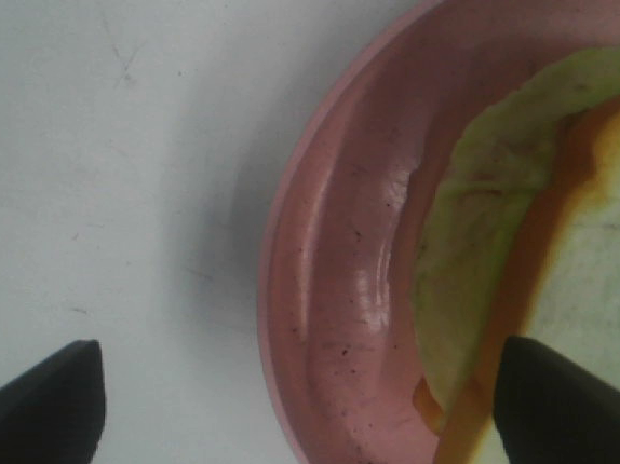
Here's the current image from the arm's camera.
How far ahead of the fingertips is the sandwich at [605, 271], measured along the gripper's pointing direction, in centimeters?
About 2.9 cm along the axis.
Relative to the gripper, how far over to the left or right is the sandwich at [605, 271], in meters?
Best guess: 0.081 m right.
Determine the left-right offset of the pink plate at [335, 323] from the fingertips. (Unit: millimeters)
13 mm right, more or less.
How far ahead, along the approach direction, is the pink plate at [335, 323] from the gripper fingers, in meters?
0.069 m or so.
